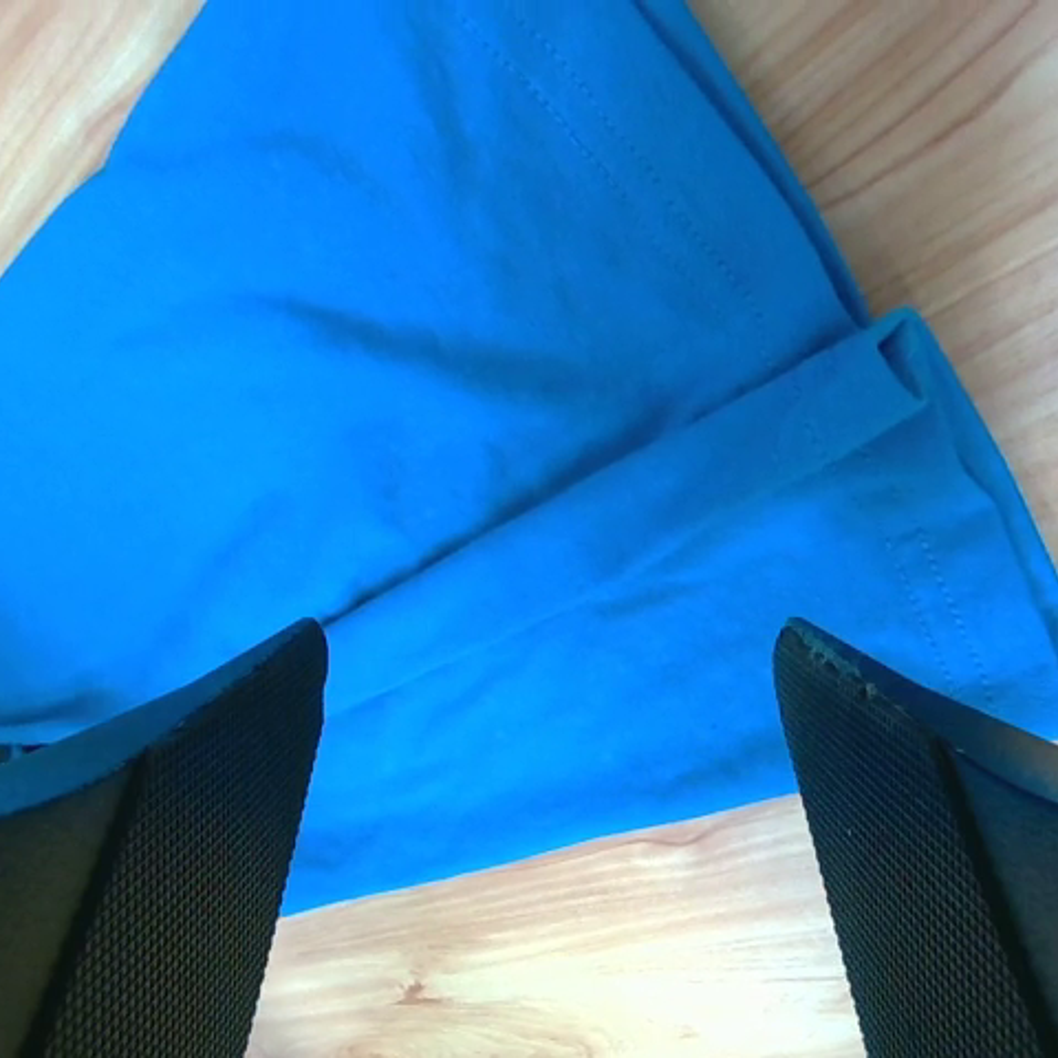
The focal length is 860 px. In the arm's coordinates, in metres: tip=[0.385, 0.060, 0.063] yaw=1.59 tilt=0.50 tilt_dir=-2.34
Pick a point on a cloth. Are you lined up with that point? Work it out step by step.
Cloth: pixel (444, 331)
Where the gripper would land: (599, 568)
Error right in the image ≈ -0.039 m
Error up in the image ≈ 0.040 m
Image right, in the arm's axes = (cos(yaw), sin(yaw)) = (cos(1.59), sin(1.59)) = (-0.019, 1.000)
Image up, in the arm's axes = (-sin(yaw), cos(yaw)) = (-1.000, -0.019)
Move = error right × image right + error up × image up = -0.039 × (-0.019, 1.000) + 0.040 × (-1.000, -0.019) = (-0.039, -0.040) m
Target = tip + move = (0.385, 0.060) + (-0.039, -0.040) = (0.346, 0.020) m
Distance to move = √((-0.039)² + (-0.040)²) = 0.056 m
Lined up (within 0.02 m)? 0.056 ≥ 0.02, so no
